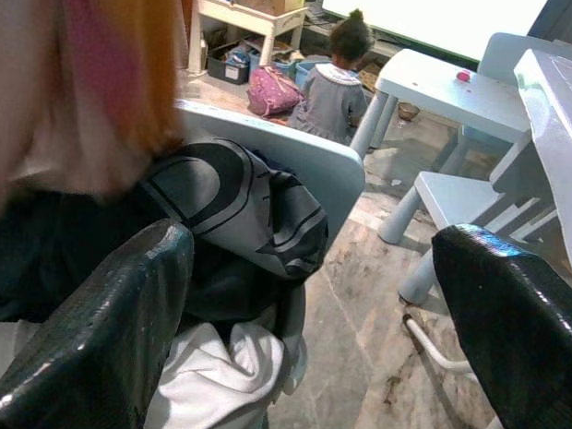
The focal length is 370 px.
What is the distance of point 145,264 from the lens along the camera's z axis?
2.83 inches

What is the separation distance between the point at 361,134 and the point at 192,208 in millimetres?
1223

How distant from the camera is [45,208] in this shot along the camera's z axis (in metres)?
0.229

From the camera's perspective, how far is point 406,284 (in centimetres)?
112.7

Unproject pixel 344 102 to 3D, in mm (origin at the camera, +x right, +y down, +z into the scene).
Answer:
(251, -473, 1560)

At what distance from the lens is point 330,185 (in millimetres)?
424

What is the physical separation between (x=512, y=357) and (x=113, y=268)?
7.8 centimetres

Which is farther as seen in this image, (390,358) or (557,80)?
(390,358)

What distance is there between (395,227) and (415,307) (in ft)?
0.932

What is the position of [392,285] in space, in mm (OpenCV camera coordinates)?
(341, 227, 1168)

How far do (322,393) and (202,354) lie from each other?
2.371 feet

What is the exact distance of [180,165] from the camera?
22.3cm

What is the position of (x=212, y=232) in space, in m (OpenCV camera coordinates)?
(-0.041, 0.011, 0.208)

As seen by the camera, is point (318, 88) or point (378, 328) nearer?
point (378, 328)

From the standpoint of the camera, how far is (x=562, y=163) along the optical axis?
0.385 metres

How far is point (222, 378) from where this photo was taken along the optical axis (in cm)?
23.7

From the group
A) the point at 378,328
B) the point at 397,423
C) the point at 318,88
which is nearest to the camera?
the point at 397,423

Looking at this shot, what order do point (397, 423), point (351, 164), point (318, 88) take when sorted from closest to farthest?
point (351, 164), point (397, 423), point (318, 88)

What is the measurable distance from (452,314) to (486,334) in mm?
16

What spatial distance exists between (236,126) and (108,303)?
1.195 feet

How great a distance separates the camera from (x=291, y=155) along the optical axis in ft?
1.360

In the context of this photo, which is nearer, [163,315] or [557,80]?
[163,315]

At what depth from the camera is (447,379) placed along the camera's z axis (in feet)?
3.163
